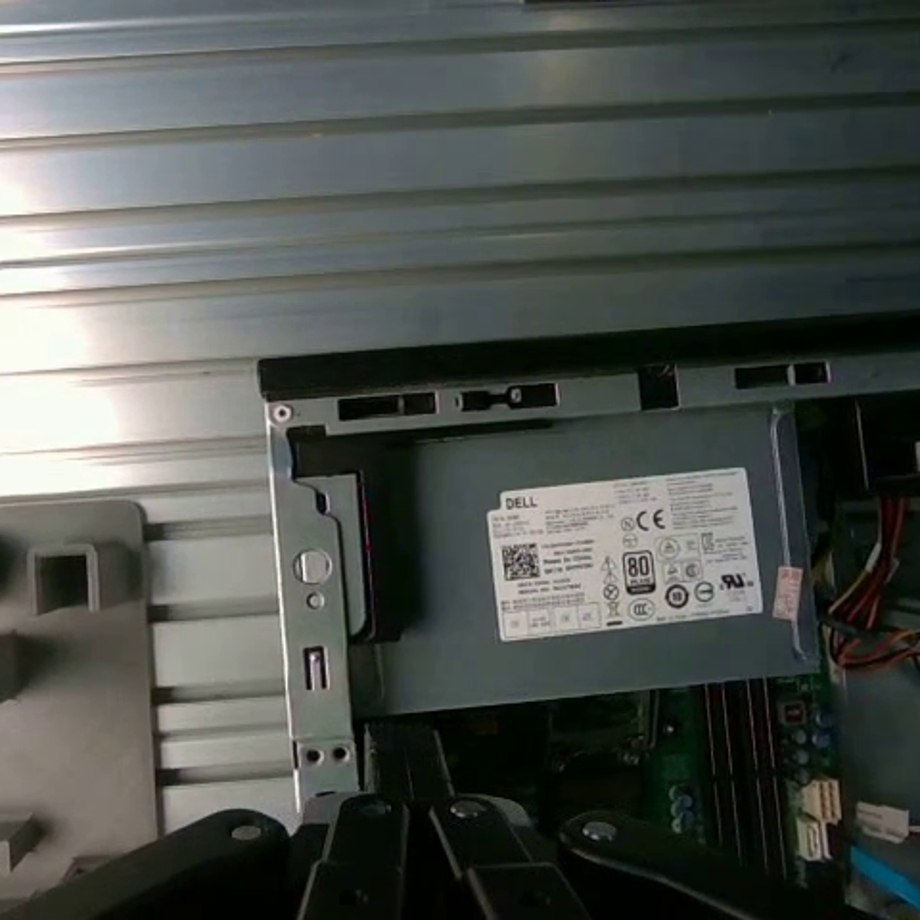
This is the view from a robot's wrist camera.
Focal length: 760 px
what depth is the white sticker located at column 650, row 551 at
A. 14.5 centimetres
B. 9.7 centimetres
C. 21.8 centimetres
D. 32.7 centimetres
C

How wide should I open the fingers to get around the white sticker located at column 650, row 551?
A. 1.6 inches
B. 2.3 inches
A

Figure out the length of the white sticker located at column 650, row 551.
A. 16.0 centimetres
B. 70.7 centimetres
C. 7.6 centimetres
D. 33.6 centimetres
C

